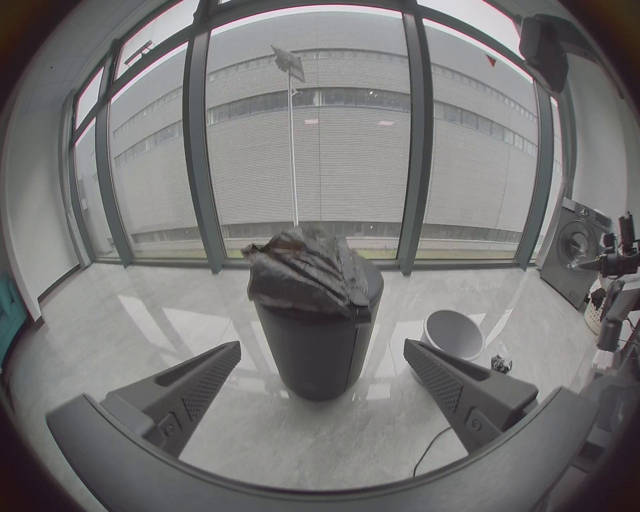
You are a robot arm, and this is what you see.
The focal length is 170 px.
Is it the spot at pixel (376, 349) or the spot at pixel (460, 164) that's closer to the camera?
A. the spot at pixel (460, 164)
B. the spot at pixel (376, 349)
B. the spot at pixel (376, 349)
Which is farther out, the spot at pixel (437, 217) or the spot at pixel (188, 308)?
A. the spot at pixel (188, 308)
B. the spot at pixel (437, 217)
B. the spot at pixel (437, 217)
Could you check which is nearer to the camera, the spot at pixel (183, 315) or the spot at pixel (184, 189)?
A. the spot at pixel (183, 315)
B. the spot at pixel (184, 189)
A. the spot at pixel (183, 315)
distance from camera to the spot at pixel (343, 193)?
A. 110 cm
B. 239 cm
A. 110 cm
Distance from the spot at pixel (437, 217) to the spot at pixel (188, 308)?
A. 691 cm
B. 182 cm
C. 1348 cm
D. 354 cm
B. 182 cm
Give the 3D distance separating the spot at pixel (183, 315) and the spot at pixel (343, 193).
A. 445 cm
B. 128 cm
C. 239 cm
B. 128 cm
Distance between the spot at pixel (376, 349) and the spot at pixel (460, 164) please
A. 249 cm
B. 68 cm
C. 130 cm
C. 130 cm
